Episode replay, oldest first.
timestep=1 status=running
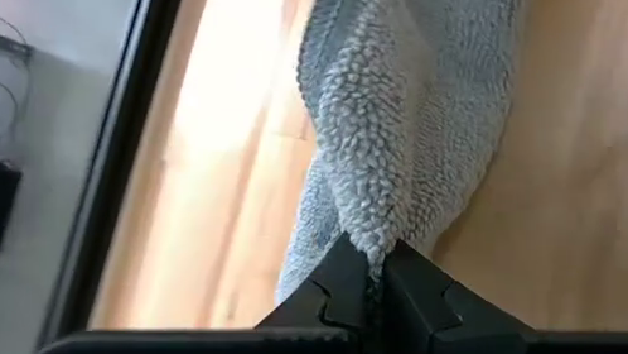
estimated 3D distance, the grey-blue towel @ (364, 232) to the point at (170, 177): 6.6 in
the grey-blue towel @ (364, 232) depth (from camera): 3.6 in
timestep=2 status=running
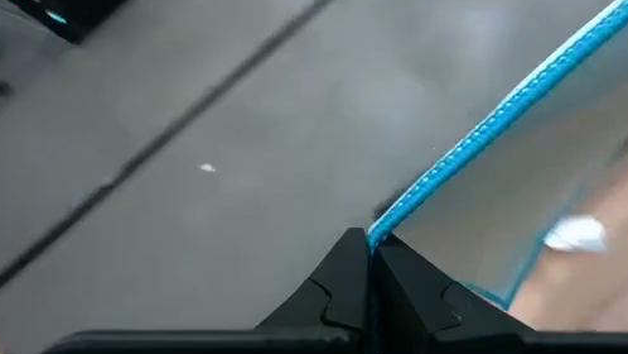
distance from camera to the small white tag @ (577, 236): 15.1 in
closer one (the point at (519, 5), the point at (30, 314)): the point at (519, 5)
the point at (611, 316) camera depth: 13.9 in
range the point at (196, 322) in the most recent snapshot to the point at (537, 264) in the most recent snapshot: 15.6 in
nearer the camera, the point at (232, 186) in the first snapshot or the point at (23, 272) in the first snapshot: the point at (232, 186) in the first snapshot
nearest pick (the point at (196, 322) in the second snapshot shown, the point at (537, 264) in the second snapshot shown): the point at (537, 264) in the second snapshot shown
